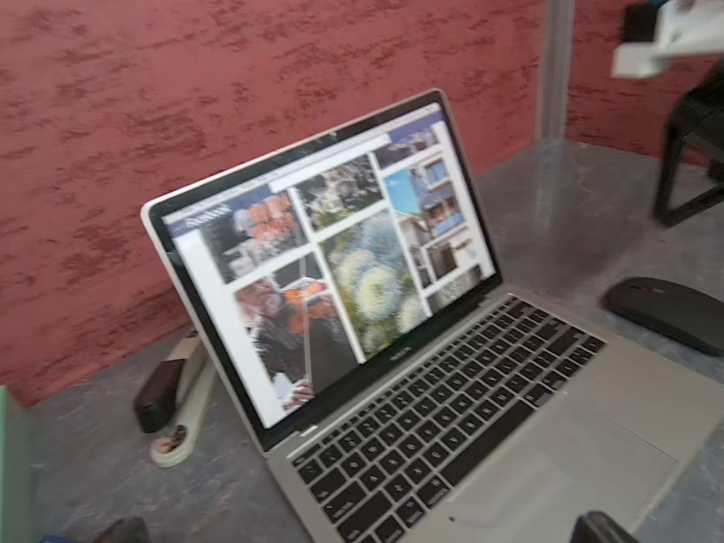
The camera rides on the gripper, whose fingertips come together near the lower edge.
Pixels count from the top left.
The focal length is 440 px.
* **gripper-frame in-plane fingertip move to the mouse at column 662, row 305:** right 0.282 m, down 0.111 m
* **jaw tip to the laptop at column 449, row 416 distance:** 0.282 m
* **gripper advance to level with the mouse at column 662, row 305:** 0.297 m
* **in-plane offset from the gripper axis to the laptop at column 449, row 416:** right 0.074 m, down 0.165 m
